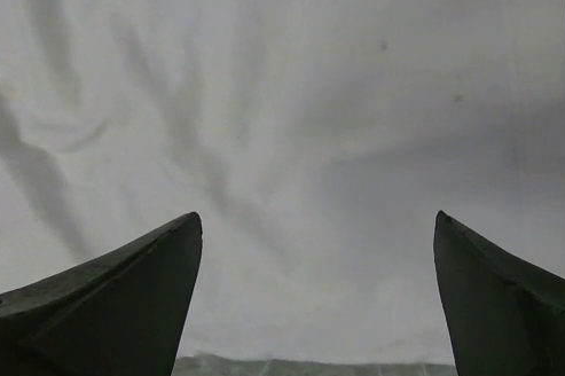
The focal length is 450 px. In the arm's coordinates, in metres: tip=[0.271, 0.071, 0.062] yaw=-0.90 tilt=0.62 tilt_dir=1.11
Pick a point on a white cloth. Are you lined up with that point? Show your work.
White cloth: at (315, 72)
Spot straight below the gripper: (353, 177)
Error right in the picture: about -0.016 m
Error up in the picture: about 0.044 m
Picture right, in the arm's axes = (cos(yaw), sin(yaw)) = (cos(-0.90), sin(-0.90)) = (0.622, -0.783)
Picture up, in the arm's axes = (-sin(yaw), cos(yaw)) = (0.783, 0.622)
Move = error right * picture right + error up * picture up = -0.016 * (0.622, -0.783) + 0.044 * (0.783, 0.622) = (0.024, 0.040) m
Goal = tip + move = (0.271, 0.071) + (0.024, 0.040) = (0.295, 0.111) m
Distance to move = sqrt(0.024^2 + 0.040^2) = 0.047 m
Lined up (within 0.02 m)? 0.047 >= 0.02, so no
